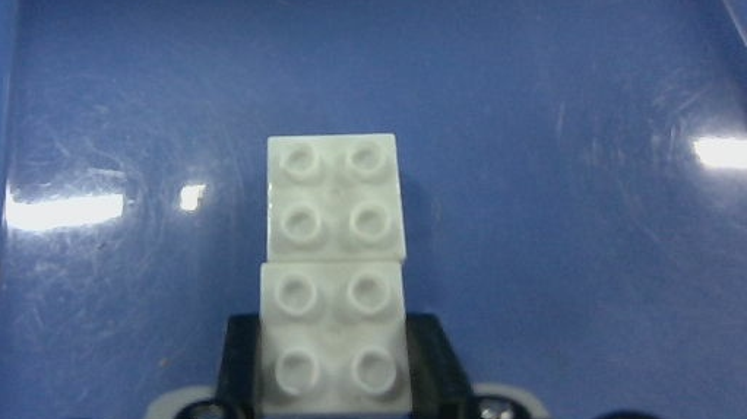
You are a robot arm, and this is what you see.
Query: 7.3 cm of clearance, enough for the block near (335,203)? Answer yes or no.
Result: Yes
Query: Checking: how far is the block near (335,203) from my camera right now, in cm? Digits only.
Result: 16.1
